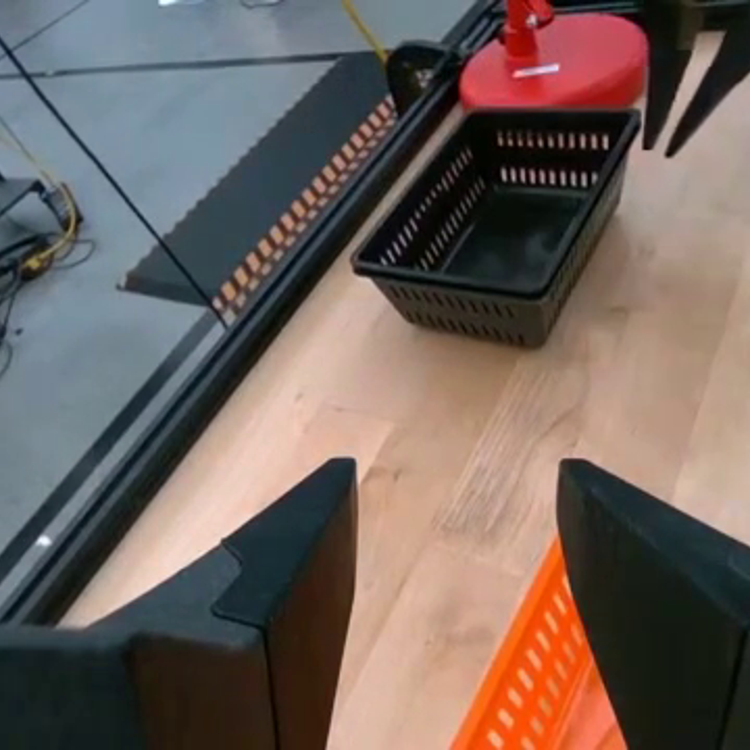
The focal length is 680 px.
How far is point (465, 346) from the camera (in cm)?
38.7
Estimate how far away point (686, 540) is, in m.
0.075
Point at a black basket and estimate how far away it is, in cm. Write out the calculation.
Position in the image: (471, 257)
Endpoints: (433, 328), (548, 111)
Apparent size = sqrt((548 - 433)^2 + (328 - 111)^2) = 246 px
Actual size ≈ 15.2 cm
Distance from the camera = focal length * actual size / apparent size = 680 * 15.2 / 246 = 42.0 cm
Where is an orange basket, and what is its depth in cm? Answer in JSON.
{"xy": [542, 709], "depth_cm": 23.5}
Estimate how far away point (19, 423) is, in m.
1.804
